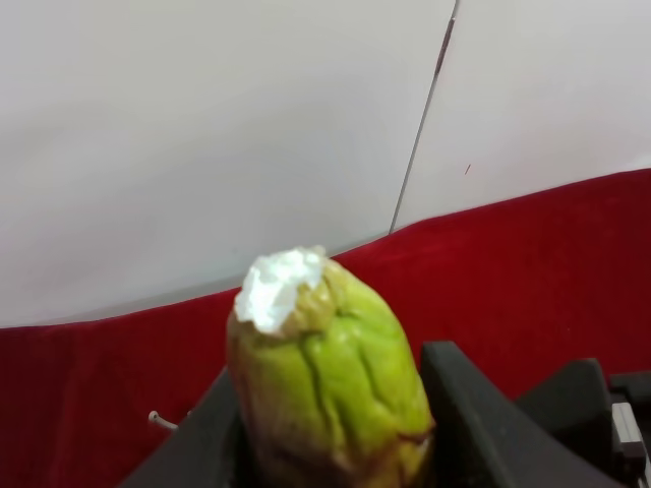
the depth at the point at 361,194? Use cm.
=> ~58.1 cm
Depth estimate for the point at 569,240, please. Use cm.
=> ~64.0 cm
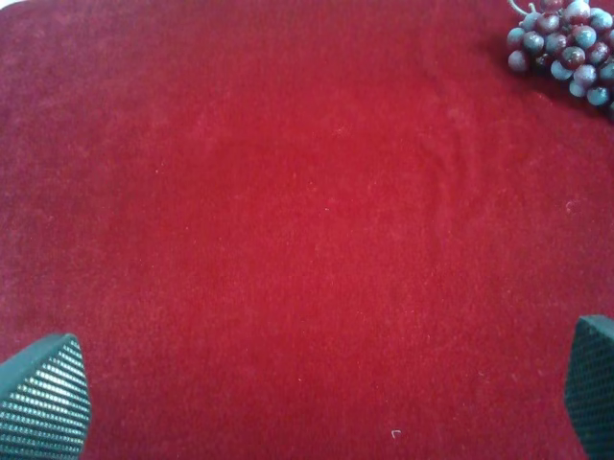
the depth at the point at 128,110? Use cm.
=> ~50.9 cm
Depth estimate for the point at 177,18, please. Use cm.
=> ~57.9 cm
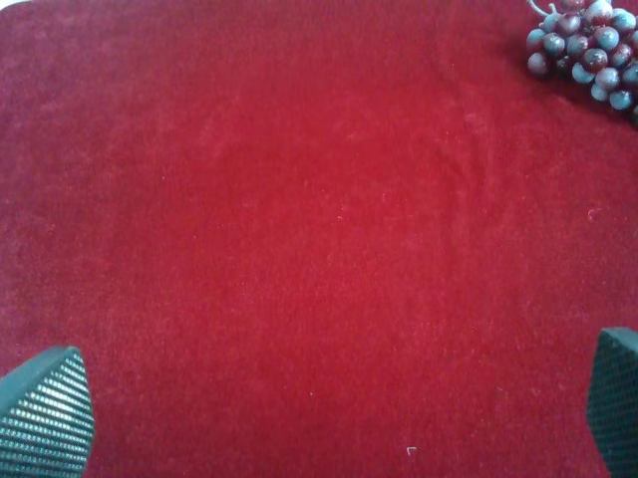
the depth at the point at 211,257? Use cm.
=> ~42.9 cm
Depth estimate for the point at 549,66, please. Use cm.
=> ~51.0 cm
